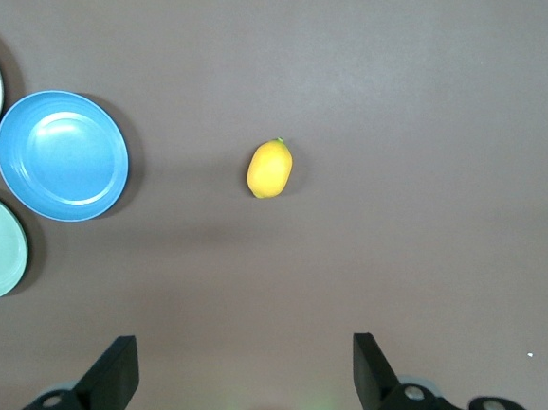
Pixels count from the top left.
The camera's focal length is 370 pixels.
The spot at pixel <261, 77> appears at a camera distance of 54.9 cm.
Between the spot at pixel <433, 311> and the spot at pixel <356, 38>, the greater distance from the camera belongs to the spot at pixel <433, 311>.
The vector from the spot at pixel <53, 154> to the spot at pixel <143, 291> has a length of 26.5 cm.
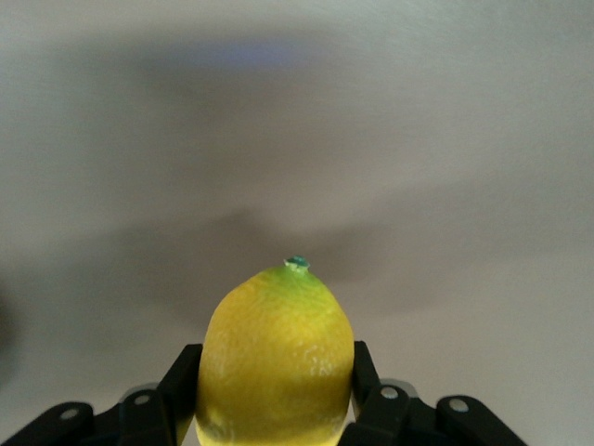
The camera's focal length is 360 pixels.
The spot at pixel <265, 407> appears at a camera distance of 12.0 cm.
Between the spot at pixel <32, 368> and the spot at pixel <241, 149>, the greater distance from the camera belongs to the spot at pixel <32, 368>.
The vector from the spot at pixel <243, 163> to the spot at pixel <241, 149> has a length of 0.8 cm.
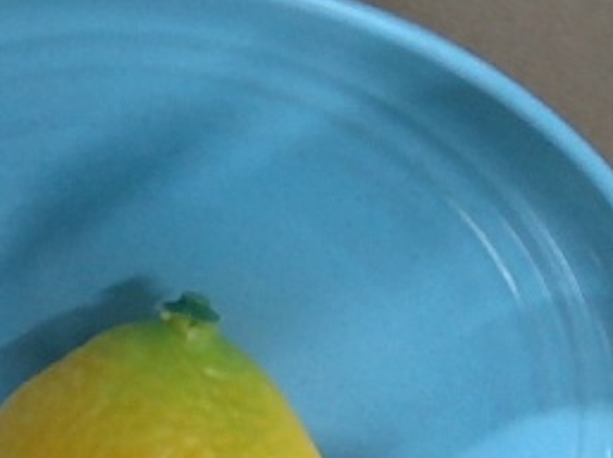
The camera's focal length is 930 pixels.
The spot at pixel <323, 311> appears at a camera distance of 16.4 cm.
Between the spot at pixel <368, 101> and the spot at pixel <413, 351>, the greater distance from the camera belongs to the spot at pixel <413, 351>.
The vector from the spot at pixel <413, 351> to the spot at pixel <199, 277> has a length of 4.1 cm.
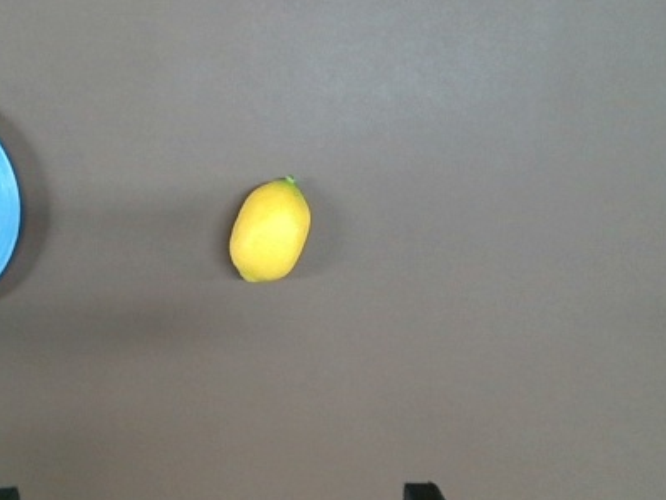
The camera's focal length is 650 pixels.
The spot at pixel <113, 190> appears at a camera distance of 56.0 cm.
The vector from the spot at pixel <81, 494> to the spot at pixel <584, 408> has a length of 49.3 cm.
